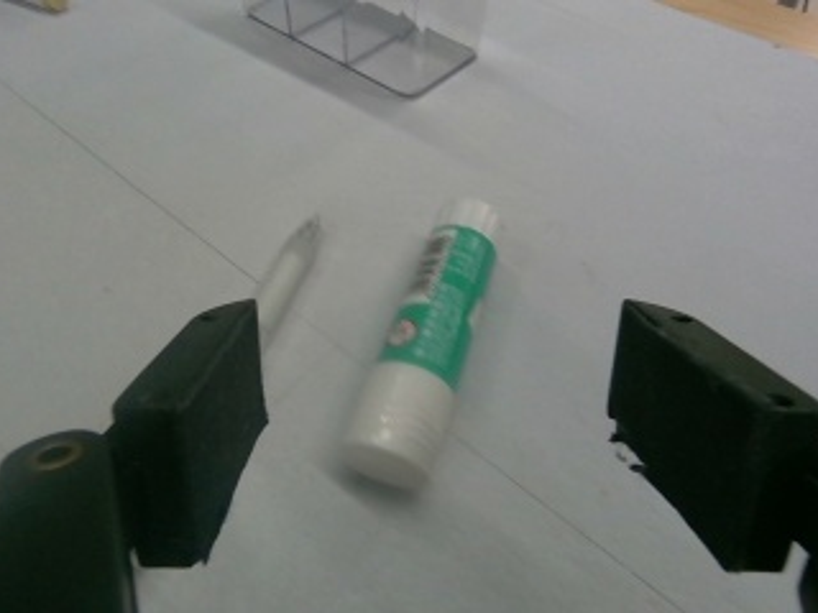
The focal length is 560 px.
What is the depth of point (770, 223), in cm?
22.4
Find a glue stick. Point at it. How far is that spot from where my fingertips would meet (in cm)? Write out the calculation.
Where the fingertips would meet: at (431, 338), depth: about 11.2 cm
Glue stick: at (397, 427), depth: about 14.4 cm
Forward = object depth - fingertip depth = 14.4 - 11.2 = 3.2 cm
Right of the fingertips: about -0.6 cm
Down from the fingertips: about 2.5 cm
Distance = sqrt(forward^2 + right^2 + down^2) = sqrt(3.2^2 + (-0.6)^2 + 2.5^2) = 4.1 cm
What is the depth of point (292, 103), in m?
0.265
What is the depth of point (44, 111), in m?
0.259
